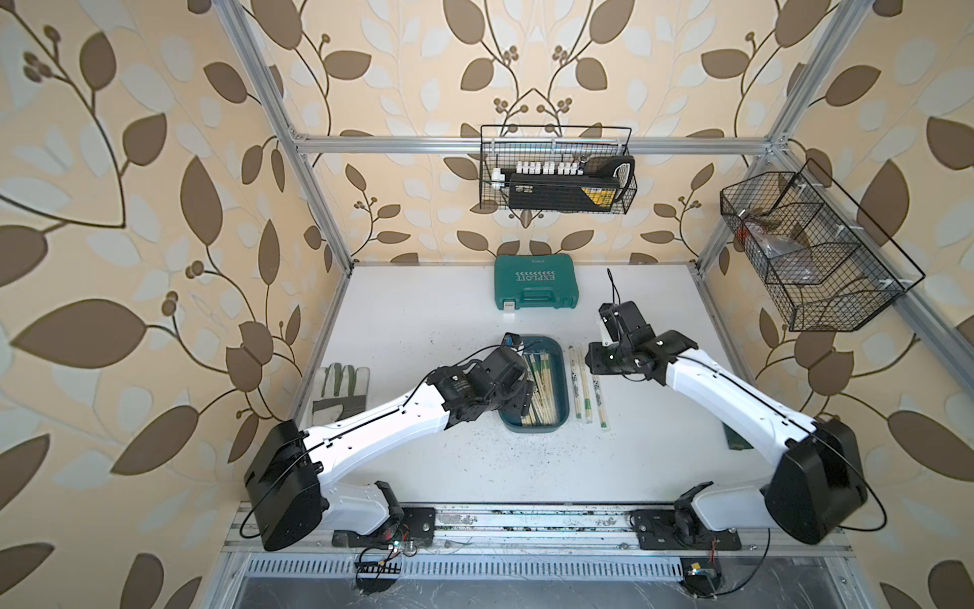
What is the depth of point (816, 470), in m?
0.409
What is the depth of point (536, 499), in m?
0.799
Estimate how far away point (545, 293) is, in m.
1.101
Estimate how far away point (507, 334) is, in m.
0.733
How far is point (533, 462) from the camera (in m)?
0.842
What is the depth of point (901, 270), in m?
0.643
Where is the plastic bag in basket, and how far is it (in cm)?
(789, 259), 71.2 cm
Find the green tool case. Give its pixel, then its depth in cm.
(522, 280), 111.7 cm
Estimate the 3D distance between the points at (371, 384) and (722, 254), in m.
1.125
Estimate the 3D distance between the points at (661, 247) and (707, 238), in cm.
13.9
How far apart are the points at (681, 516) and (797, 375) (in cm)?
48.6
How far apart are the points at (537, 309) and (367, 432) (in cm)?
70.1
